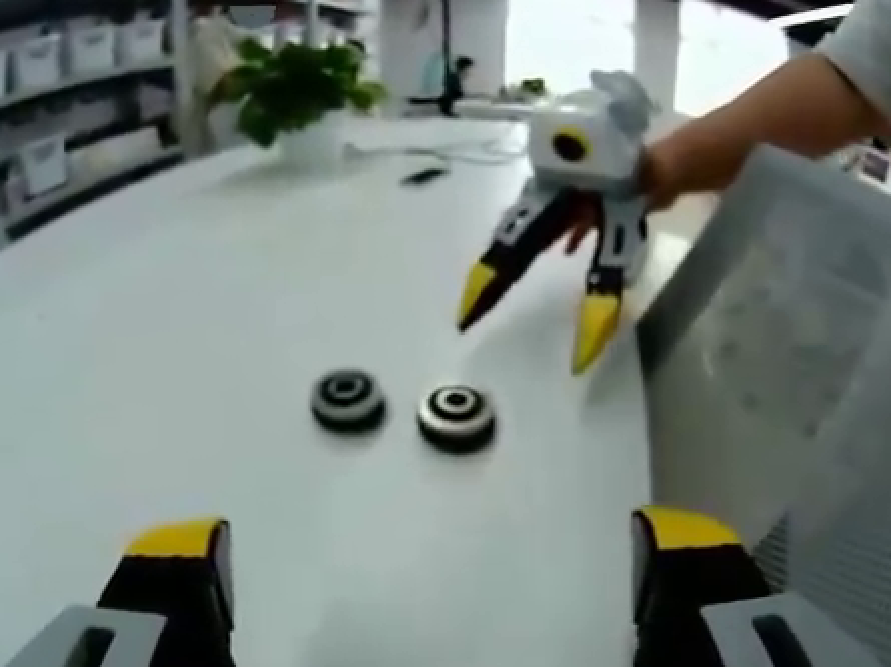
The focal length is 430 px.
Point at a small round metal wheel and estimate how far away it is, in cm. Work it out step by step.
Location: (453, 417)
Opposite edges: (419, 419), (495, 419)
Size in pixels = 495 - 419 = 76 px
Real size ≈ 4.1 cm
Depth = focal length · real size / size in pixels = 430 · 4.1 / 76 = 23.2 cm
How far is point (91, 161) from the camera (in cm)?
169.4
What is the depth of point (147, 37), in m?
1.53
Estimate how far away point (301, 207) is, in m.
0.61
